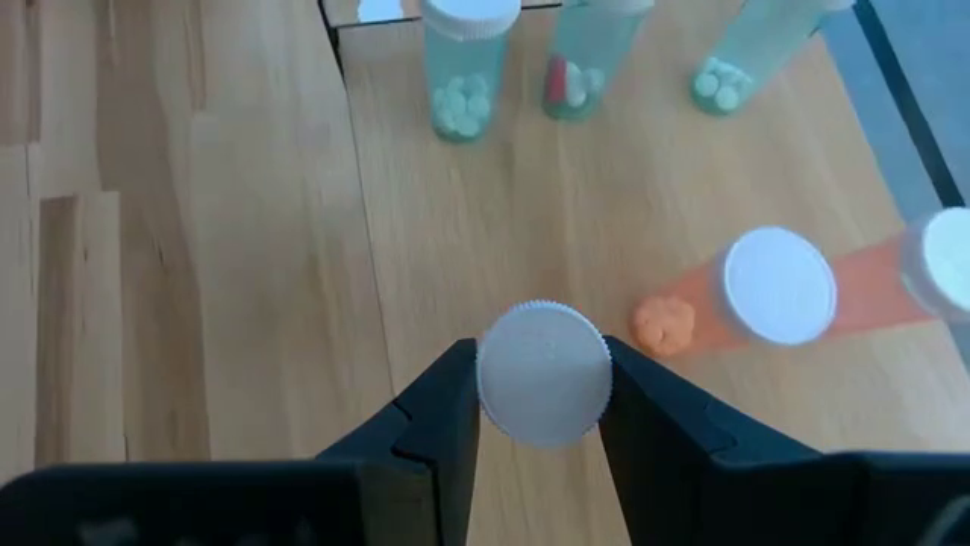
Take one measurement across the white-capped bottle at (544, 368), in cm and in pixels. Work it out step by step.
Physical span ≈ 2.7 cm
Edges: (544, 301), (544, 446)
Apparent span = 446 - 301 = 145 px
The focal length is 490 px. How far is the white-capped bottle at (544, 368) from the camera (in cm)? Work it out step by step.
Distance = focal length * physical span / apparent span = 490 * 2.7 / 145 = 9.1 cm
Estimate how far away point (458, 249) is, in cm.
16.4
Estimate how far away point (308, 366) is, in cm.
29.1
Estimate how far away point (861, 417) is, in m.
0.16
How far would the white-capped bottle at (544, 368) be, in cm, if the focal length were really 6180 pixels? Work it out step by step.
Distance = focal length * physical span / apparent span = 6180 * 2.7 / 145 = 115.1 cm
